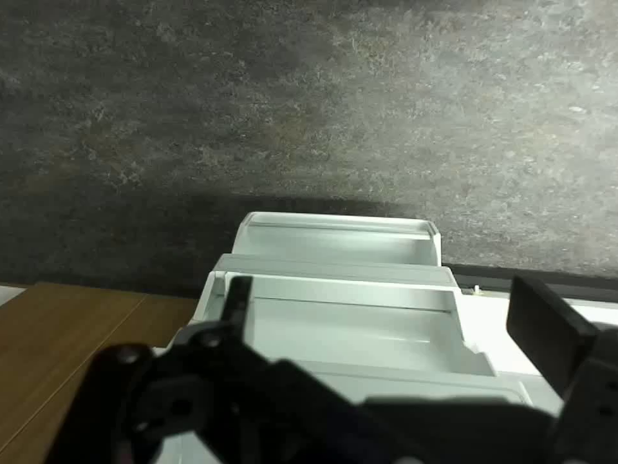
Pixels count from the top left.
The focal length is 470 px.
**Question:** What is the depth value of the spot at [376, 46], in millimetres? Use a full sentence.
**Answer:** The distance between the lens and the spot at [376, 46] is 1258 millimetres.

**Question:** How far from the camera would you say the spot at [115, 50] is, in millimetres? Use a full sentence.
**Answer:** Relative to the camera, the spot at [115, 50] sits at a depth of 1335 millimetres.

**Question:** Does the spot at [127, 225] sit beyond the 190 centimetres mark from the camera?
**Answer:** nope

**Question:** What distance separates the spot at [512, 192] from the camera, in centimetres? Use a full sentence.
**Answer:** The distance between the lens and the spot at [512, 192] is 130.6 centimetres.

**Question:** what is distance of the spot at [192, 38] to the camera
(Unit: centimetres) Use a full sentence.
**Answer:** The z-distance from the camera to the spot at [192, 38] is 130.7 centimetres.

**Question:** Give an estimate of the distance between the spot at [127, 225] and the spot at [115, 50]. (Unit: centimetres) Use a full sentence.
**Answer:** The vector from the spot at [127, 225] to the spot at [115, 50] has a length of 53.3 centimetres.

